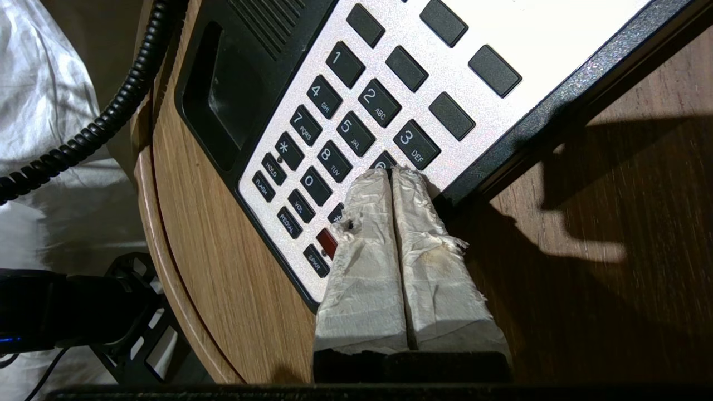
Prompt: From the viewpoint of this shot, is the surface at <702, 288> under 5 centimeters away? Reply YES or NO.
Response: NO

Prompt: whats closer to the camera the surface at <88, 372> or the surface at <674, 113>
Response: surface at <674, 113>

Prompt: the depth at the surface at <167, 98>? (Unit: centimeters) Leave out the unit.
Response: 26.5

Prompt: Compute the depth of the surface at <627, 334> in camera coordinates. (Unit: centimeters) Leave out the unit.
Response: 13.0

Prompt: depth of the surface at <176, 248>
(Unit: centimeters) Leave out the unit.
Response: 28.8

